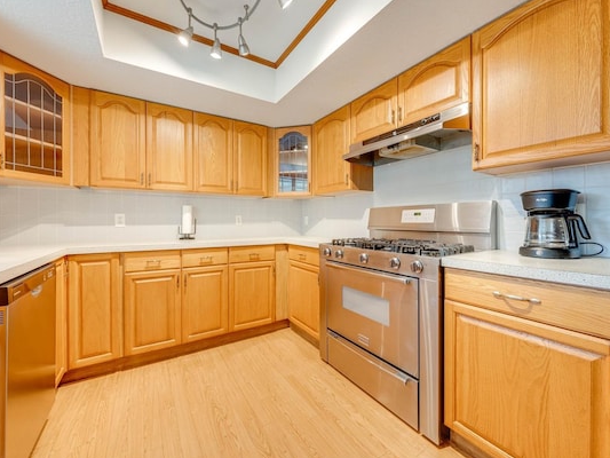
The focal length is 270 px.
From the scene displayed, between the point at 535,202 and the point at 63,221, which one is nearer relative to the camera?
the point at 535,202

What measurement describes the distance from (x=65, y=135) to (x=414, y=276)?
2.54m

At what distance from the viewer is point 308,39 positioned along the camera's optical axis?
6.16ft

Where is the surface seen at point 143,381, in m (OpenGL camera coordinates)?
(-1.12, -1.05, -1.85)

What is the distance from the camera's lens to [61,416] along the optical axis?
1483mm

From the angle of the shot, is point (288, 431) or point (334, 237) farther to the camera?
point (334, 237)

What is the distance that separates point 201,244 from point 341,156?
1.43 m

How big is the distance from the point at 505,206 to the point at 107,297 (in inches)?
105

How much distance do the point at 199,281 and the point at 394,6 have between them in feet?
7.22

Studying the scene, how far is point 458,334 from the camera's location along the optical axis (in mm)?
1341

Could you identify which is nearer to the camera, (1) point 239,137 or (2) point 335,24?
(2) point 335,24

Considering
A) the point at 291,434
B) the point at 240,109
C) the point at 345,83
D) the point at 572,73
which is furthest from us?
the point at 240,109

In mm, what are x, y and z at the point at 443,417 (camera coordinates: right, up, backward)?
(672, -923, -1413)

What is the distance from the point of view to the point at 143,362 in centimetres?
207

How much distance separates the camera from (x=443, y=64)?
1.65 m

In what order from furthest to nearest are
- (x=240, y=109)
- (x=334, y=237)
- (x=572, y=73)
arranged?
(x=334, y=237)
(x=240, y=109)
(x=572, y=73)

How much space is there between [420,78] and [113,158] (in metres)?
2.31

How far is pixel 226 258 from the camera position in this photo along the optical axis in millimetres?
2383

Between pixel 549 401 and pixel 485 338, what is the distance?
0.85ft

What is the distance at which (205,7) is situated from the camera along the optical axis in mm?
1681

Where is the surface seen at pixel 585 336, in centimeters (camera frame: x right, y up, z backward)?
(94, -36, -99)

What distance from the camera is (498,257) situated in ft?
4.53

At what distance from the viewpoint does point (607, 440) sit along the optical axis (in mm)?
958
